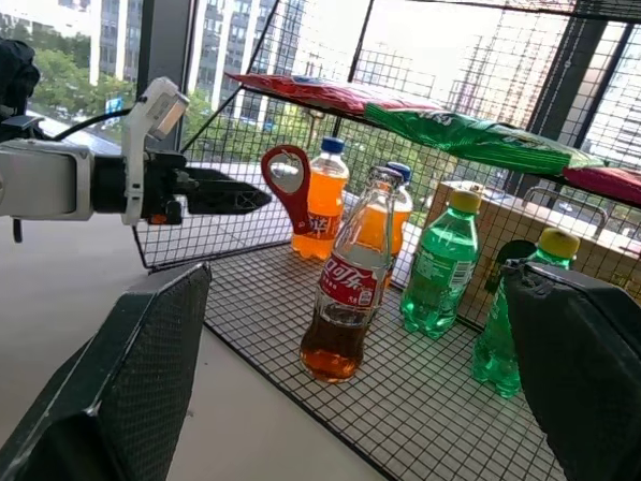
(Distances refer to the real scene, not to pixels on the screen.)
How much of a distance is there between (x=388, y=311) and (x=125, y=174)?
1.027ft

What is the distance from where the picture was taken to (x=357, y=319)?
33.6cm

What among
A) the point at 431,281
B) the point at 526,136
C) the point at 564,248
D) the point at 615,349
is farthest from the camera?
the point at 431,281

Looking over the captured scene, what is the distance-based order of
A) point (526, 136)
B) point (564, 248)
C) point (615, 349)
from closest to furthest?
point (615, 349), point (526, 136), point (564, 248)

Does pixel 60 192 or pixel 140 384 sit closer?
pixel 140 384

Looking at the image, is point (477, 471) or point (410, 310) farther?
point (410, 310)

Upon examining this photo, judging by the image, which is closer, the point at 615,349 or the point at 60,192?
the point at 615,349

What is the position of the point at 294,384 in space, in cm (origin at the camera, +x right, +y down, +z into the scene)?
(-2.1, 11.8, 34.8)

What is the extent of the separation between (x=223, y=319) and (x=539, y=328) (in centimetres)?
35.3

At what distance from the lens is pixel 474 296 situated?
53.2 centimetres

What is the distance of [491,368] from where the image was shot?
0.40 meters

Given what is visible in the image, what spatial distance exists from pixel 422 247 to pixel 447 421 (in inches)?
6.46

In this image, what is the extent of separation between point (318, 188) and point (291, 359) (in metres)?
0.24

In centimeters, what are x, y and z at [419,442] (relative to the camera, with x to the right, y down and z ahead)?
(7.4, 15.3, 32.1)

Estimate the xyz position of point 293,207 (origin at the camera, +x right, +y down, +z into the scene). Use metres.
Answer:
(-0.028, -0.034, 0.439)

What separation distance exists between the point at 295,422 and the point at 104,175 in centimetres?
24.6

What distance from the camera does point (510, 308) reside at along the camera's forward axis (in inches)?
3.80

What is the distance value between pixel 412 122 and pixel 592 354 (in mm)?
270

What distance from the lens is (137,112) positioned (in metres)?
0.34

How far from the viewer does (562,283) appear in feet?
0.26

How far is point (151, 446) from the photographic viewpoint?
68mm

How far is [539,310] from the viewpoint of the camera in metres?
0.08

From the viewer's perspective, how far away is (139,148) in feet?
1.11
